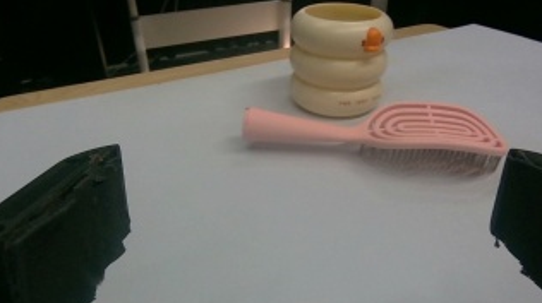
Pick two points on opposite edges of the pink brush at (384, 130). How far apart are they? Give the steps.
Actual size ≈ 21.5 cm
Edge pixels: (245, 117), (504, 143)
Apparent size = √((504 - 245)² + (143 - 117)²) = 260 px
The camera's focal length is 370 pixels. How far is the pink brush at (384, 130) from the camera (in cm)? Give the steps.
Depth = focal length × actual size / apparent size = 370 × 21.5 / 260 = 30.6 cm
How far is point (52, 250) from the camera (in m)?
0.063
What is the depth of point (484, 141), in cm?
30.2
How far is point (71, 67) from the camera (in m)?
1.660
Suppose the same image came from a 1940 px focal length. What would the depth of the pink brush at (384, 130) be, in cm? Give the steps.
Depth = focal length × actual size / apparent size = 1940 × 21.5 / 260 = 160.4 cm
